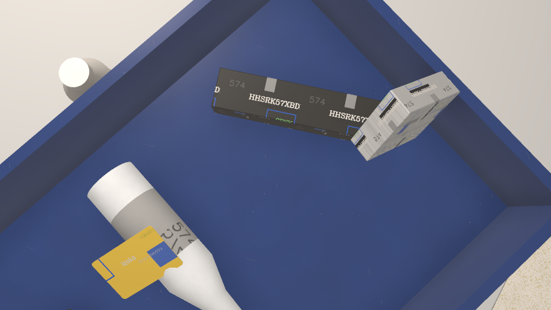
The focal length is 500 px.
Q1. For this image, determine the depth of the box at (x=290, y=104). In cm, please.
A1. approx. 56.7 cm

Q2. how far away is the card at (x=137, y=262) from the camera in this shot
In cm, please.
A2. approx. 52.7 cm

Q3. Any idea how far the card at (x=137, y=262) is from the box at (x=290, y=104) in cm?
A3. approx. 23.8 cm

